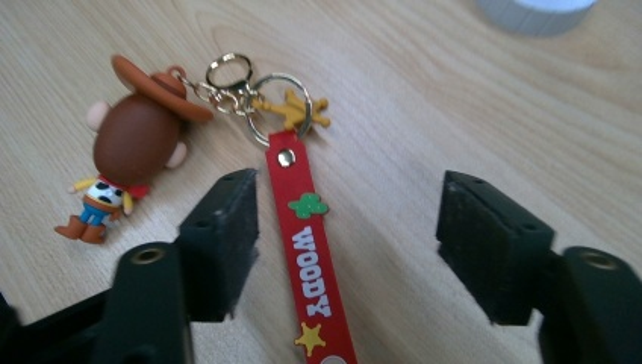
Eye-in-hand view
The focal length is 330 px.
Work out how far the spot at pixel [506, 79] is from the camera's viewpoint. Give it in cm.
15.4 centimetres, roughly.

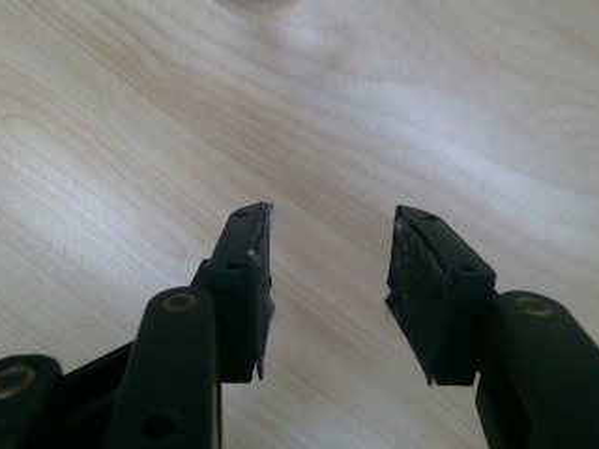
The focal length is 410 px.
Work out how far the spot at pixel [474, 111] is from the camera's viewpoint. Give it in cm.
18.6 centimetres, roughly.

